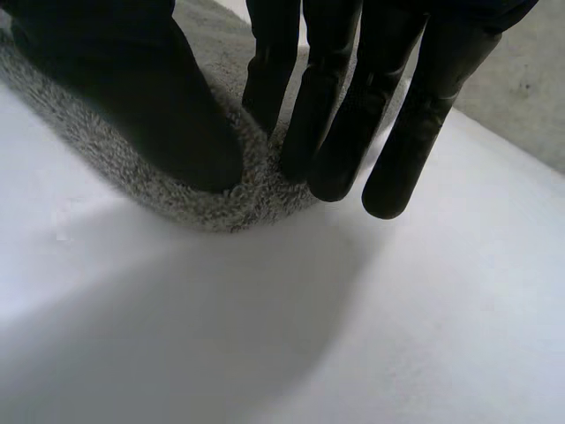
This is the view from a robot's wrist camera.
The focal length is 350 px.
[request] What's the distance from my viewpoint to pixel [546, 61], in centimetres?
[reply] About 49.6 cm.
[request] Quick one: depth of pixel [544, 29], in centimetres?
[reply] The camera is 48.8 cm from pixel [544, 29].
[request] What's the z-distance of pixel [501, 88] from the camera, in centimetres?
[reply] It's roughly 53.6 cm from the lens.
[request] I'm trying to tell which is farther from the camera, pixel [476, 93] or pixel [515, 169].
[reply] Pixel [476, 93], by depth.
